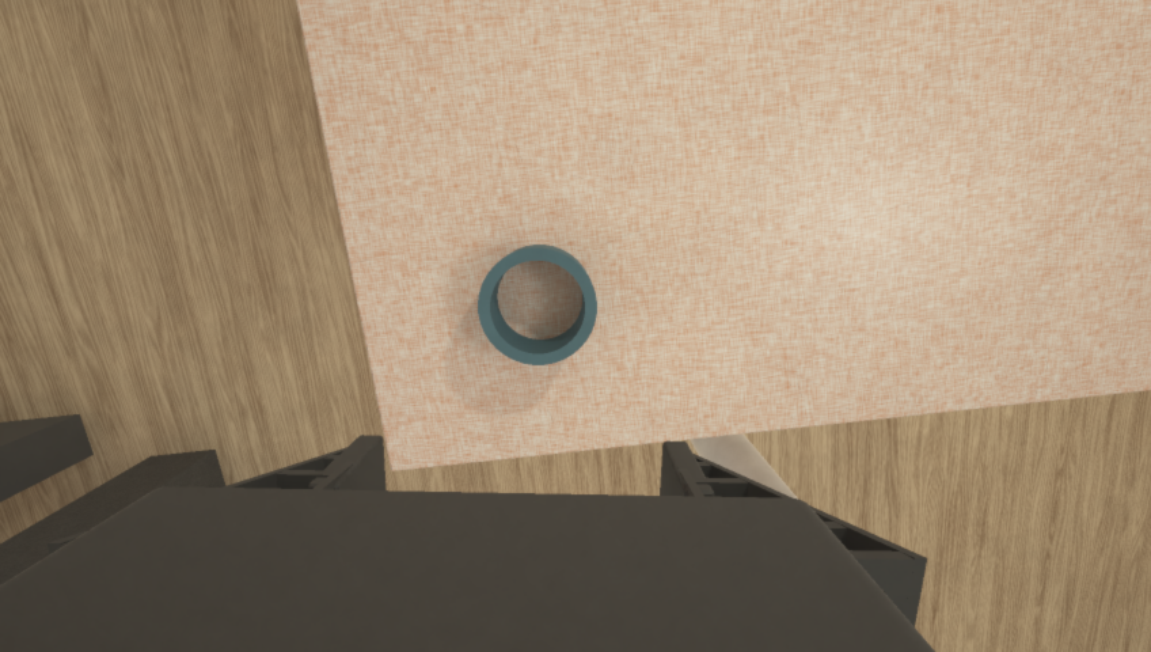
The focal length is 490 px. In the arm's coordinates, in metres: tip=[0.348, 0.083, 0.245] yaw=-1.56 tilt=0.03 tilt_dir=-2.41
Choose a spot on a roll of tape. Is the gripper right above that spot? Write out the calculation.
Roll of tape: at (530, 345)
Going straight down, the gripper lands at: (550, 286)
Error right in the picture ~ -0.018 m
Error up in the picture ~ -0.048 m
Picture right, in the arm's axes = (cos(yaw), sin(yaw)) = (cos(-1.56), sin(-1.56)) = (0.011, -1.000)
Picture up, in the arm's axes = (-sin(yaw), cos(yaw)) = (1.000, 0.011)
Move = error right * picture right + error up * picture up = -0.018 * (0.011, -1.000) + (-0.048) * (1.000, 0.011) = (-0.048, 0.017) m
Target = tip + move = (0.348, 0.083) + (-0.048, 0.017) = (0.300, 0.100) m
Distance to move = sqrt((-0.048)**2 + 0.017**2) = 0.051 m
Lined up (within 0.02 m)? 0.051 >= 0.02, so no
